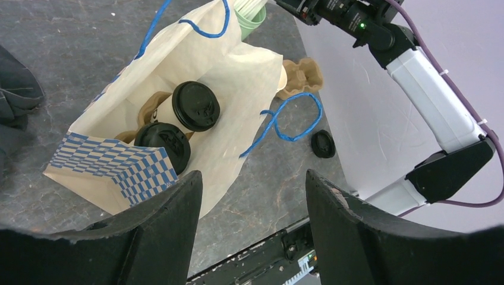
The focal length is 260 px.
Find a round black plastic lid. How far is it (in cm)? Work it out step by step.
Pixel: (323, 142)
Edge pixels: (316, 132), (329, 157)
Apparent size = √((329 - 316)² + (157 - 132)²) = 28 px
True size ≈ 9.1 cm
Depth = focal length × true size / apparent size = 260 × 9.1 / 28 = 84.5 cm
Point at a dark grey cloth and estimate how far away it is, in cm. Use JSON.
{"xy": [15, 110], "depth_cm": 33.7}
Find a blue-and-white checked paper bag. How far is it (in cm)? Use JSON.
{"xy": [116, 172], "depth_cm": 32.5}
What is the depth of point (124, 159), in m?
0.274
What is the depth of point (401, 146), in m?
0.785
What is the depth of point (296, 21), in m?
0.976
